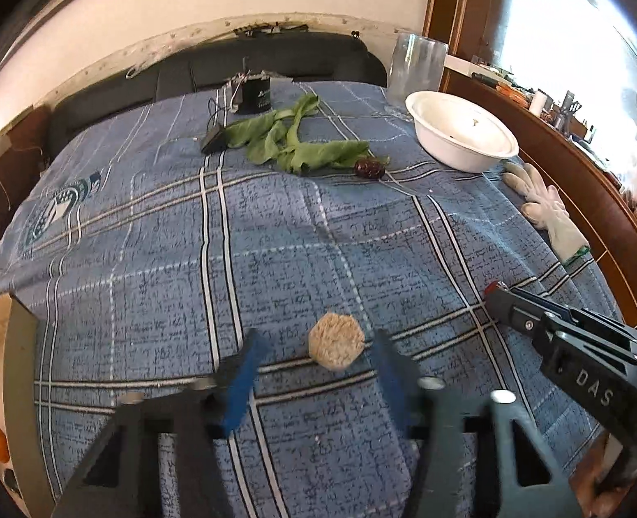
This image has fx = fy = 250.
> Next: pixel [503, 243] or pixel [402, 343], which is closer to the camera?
Pixel [402, 343] is in front.
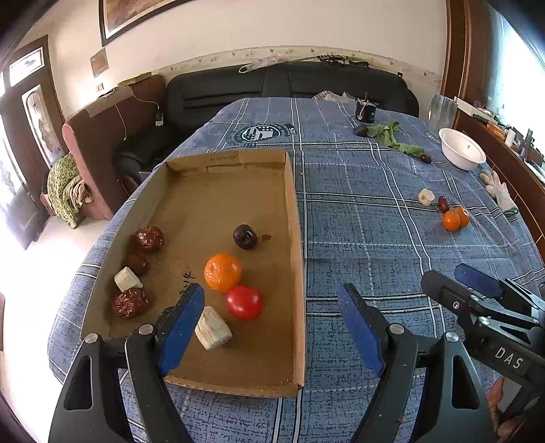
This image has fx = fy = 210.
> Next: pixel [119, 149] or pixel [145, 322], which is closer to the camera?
Pixel [145, 322] is in front.
